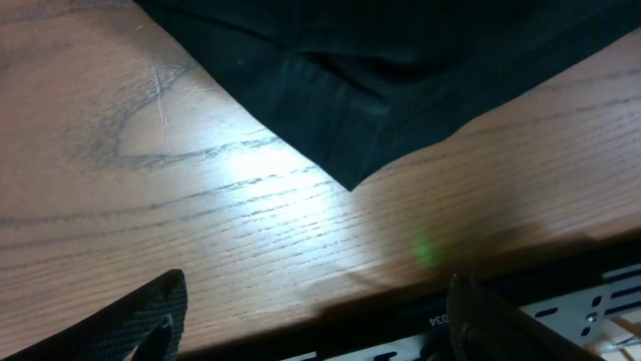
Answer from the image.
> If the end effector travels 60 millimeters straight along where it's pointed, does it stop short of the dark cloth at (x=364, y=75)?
yes
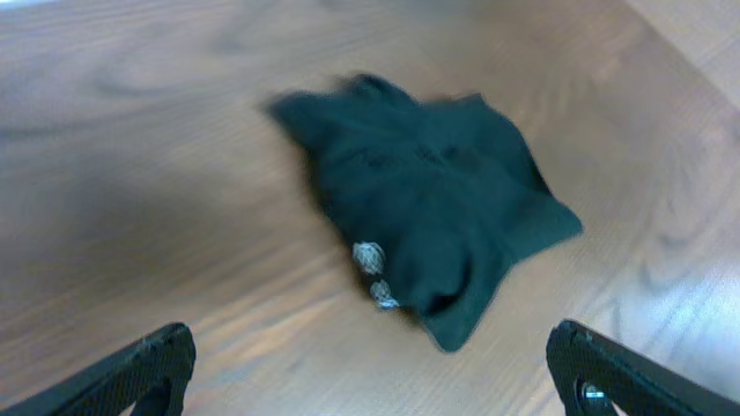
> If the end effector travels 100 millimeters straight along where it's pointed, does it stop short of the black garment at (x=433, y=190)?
yes
